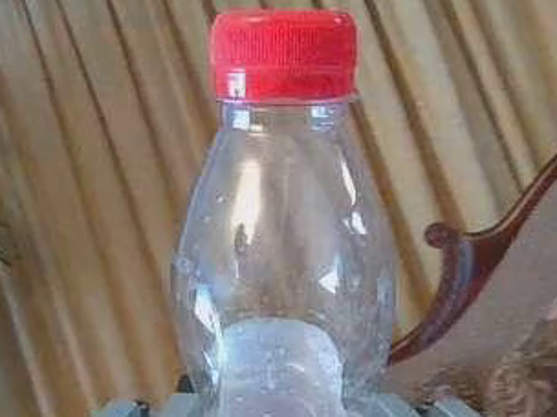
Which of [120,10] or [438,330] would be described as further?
[120,10]

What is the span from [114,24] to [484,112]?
4.311ft

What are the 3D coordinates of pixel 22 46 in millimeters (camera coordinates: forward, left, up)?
(2660, 963, 611)

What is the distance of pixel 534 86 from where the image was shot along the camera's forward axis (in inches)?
88.68

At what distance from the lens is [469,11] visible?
226.4cm

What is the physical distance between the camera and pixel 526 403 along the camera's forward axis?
1449mm

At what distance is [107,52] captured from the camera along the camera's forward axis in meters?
2.574

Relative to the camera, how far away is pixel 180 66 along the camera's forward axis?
2.506 m

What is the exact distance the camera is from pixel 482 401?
154.3 centimetres

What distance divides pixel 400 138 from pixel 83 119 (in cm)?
114.7

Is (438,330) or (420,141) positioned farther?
(420,141)

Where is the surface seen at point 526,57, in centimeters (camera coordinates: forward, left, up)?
(225.4, -76.0, 46.4)

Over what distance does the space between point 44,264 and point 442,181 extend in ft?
4.840

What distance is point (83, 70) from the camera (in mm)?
2601

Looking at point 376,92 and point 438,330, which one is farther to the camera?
point 376,92

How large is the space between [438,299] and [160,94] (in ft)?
4.150

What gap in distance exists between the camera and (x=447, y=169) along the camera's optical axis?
225.9 centimetres

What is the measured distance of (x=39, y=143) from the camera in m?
2.653

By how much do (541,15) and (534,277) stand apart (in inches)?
37.87

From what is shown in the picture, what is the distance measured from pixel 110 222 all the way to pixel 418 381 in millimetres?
1361

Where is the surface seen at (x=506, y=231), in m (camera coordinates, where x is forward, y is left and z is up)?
(1.762, -0.548, -0.056)
